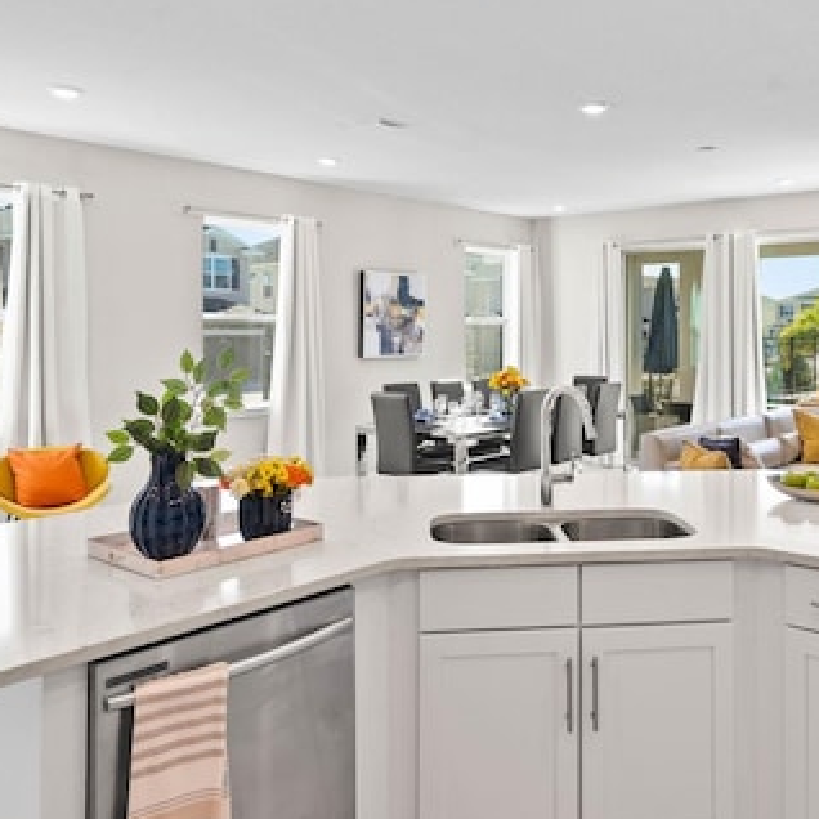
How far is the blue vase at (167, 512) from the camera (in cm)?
193.3
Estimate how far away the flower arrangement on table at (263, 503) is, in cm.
211.3
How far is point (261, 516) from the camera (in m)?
2.12
